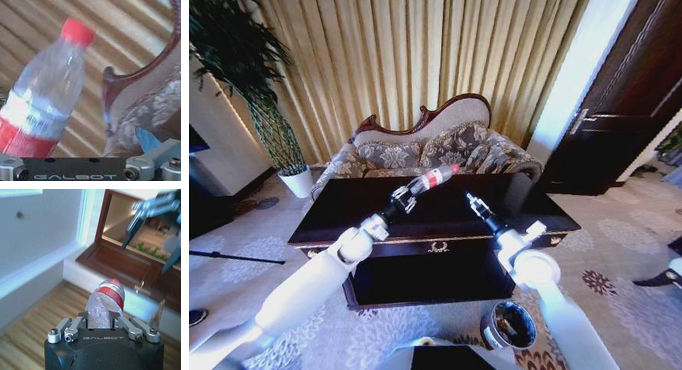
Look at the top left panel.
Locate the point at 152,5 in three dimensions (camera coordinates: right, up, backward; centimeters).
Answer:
(43.9, 61.7, -218.3)

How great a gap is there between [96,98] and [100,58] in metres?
0.36

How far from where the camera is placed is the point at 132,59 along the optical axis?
7.760 ft

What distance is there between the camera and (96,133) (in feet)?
8.87

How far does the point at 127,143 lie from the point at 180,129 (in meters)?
1.13

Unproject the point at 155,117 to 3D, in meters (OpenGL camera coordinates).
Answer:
(0.323, -0.130, -1.600)

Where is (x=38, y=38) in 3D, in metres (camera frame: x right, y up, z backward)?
(-0.437, 0.437, -2.480)

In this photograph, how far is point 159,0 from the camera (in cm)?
215.6

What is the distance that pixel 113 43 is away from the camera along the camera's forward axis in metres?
2.35

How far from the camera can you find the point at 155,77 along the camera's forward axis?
1.73 m

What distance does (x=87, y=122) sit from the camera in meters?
2.68

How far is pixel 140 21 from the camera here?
7.364 ft

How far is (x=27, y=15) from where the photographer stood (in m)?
2.42

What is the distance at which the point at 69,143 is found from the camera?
9.174 feet

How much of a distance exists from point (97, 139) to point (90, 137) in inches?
2.17
